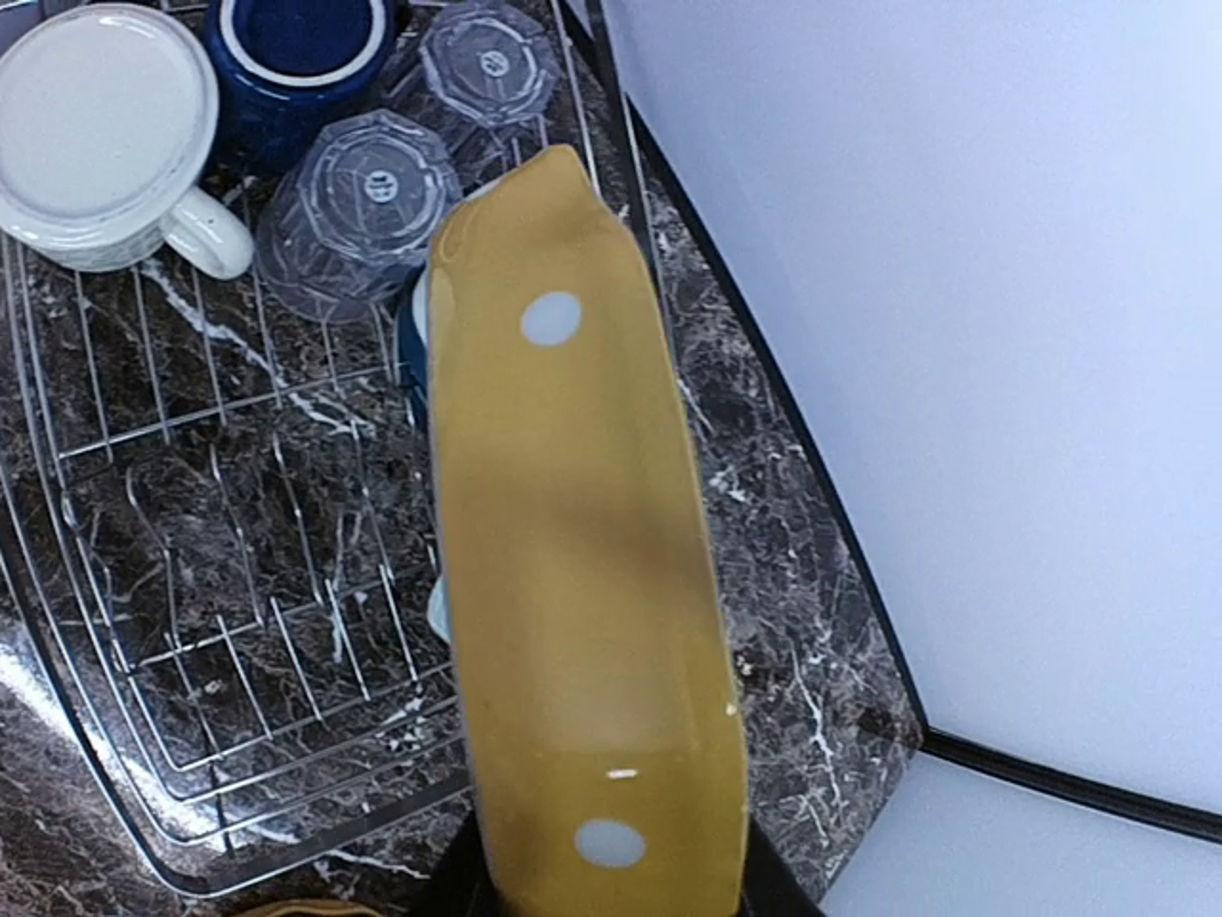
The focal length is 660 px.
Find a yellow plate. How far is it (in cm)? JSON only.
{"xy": [596, 682], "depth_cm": 6.2}
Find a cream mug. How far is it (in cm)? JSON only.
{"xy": [107, 90], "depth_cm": 16.5}
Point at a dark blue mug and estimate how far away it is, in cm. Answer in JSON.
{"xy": [298, 62], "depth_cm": 20.7}
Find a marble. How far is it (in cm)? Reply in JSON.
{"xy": [825, 702], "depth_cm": 62.9}
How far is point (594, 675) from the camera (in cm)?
6.2
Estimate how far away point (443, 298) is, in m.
0.08
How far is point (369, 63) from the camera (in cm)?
22.4
